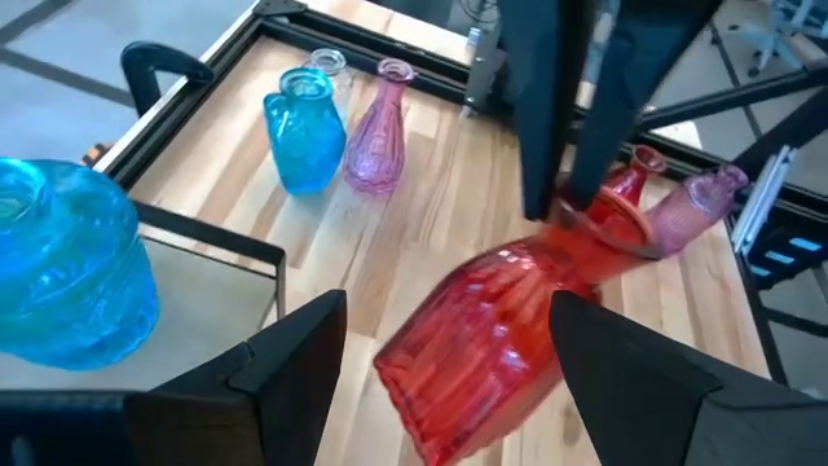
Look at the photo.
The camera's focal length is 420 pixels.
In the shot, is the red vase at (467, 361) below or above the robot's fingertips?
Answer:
The red vase at (467, 361) appears below the robot's fingertips in the shot.
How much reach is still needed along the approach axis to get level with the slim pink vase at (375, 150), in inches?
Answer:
Approx. 13.9 in.
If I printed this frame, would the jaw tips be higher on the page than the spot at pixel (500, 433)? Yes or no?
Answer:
Yes.
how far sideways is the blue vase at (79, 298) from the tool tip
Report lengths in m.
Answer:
Approximately 0.135 m left.
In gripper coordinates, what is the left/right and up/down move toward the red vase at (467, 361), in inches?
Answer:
The sideways and vertical offset from the gripper's axis to the red vase at (467, 361) is 0.2 in right and 1.1 in down.
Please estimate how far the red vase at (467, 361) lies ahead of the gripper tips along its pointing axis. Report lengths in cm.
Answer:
Estimated 1.5 cm.
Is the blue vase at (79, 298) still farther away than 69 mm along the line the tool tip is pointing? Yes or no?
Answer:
No.
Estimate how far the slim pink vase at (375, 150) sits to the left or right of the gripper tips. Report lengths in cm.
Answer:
Roughly 5.5 cm left for the slim pink vase at (375, 150).
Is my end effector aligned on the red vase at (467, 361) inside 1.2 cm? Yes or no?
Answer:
No.
